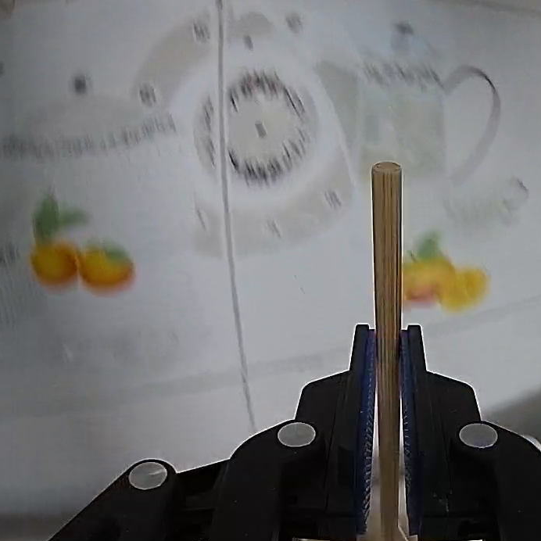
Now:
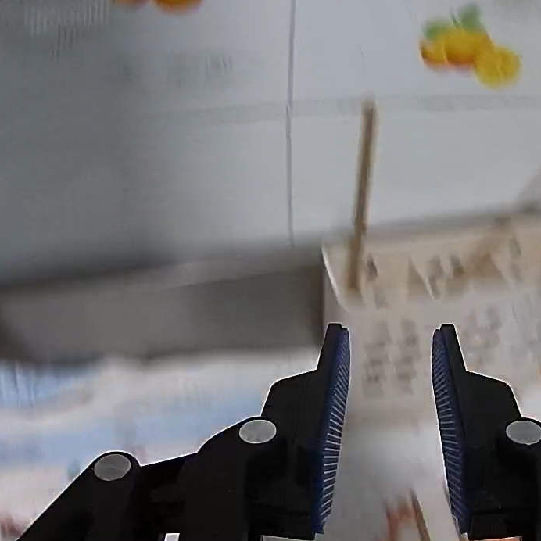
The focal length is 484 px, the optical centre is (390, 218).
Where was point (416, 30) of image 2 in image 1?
[369, 274]
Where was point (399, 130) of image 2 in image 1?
hidden
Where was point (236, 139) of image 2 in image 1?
[194, 406]
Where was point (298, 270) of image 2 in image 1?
hidden
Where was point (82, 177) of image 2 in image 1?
[47, 442]
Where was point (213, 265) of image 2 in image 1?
hidden
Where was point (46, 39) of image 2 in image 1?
out of view
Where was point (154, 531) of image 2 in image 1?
on the gripper
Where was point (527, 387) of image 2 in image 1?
out of view
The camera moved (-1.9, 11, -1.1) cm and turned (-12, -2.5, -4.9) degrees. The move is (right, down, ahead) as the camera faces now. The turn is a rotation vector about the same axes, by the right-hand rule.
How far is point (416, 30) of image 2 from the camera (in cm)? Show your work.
Match in image 1: (369, 274)
Lens distortion: too large to triangulate
Depth by eye ~ 34.6 cm
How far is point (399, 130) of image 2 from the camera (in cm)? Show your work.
Match in image 1: hidden, so can't triangulate
Depth by eye ~ 38.2 cm
